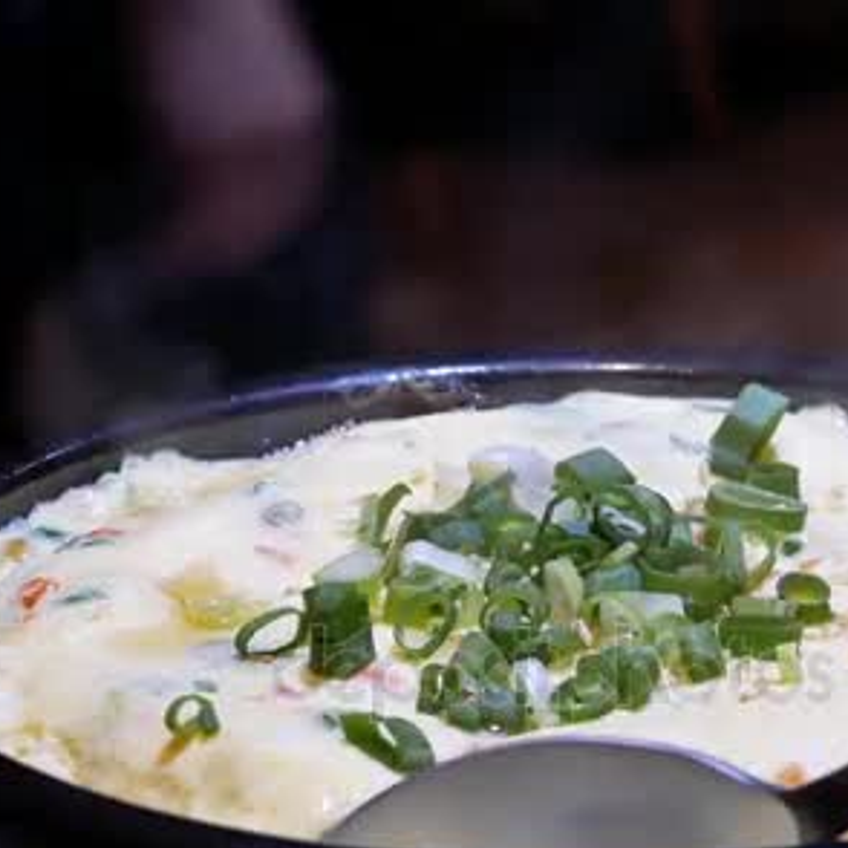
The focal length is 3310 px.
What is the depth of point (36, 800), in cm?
28.6
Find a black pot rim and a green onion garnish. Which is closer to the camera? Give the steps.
Black pot rim: pixel (33, 797), depth: about 28.7 cm
Green onion garnish: pixel (566, 586), depth: about 35.0 cm
Comparison: 28.7 < 35.0
Answer: black pot rim
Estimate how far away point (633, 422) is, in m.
0.400
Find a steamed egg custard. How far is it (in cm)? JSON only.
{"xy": [558, 604], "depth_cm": 34.9}
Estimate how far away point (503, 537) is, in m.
0.365
